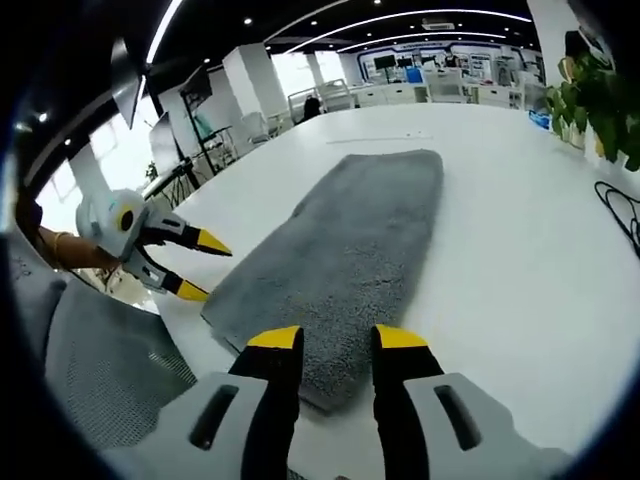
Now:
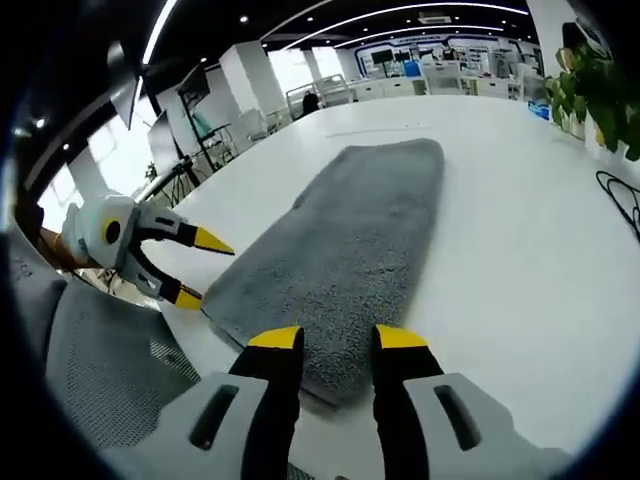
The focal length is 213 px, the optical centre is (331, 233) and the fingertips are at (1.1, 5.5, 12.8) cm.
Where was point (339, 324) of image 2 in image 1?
[334, 333]
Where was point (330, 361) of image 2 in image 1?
[323, 369]
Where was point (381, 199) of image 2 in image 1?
[380, 211]
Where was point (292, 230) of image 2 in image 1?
[292, 238]
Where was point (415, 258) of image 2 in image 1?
[411, 270]
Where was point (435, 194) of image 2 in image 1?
[434, 206]
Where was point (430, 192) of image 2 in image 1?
[429, 203]
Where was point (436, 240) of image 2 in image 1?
[434, 250]
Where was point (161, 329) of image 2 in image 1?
[159, 332]
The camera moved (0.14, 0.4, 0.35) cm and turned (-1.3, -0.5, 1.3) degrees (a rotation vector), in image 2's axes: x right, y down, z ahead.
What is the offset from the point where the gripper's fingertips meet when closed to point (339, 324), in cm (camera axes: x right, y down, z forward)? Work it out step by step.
Match in image 1: (334, 333)
Lens distortion: small
Without the rotation = (334, 333) rotated by (1.3, 0.5, -1.3) degrees = (338, 327)
Shift in y = 327 - 324 = 3 px, too small to triangulate
Depth ≈ 13.5 cm
Right of the camera ≈ 0.6 cm
Down from the camera ≈ 6.2 cm
From the fingertips = (right, down, depth) - fingertips = (0.6, 6.2, 13.5) - (1.1, 5.5, 12.8) = (-0.5, 0.7, 0.7) cm
Is that point where the fingertips would close? maybe
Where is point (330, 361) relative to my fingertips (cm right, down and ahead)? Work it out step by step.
Match in image 1: (323, 369)
Lens distortion: too large to triangulate
Depth ≈ 11.6 cm
Right of the camera ≈ 0.0 cm
Down from the camera ≈ 8.0 cm
From the fingertips = (right, down, depth) - fingertips = (0.0, 8.0, 11.6) - (1.1, 5.5, 12.8) = (-1.1, 2.5, -1.2) cm
Is that point where the fingertips would close? no
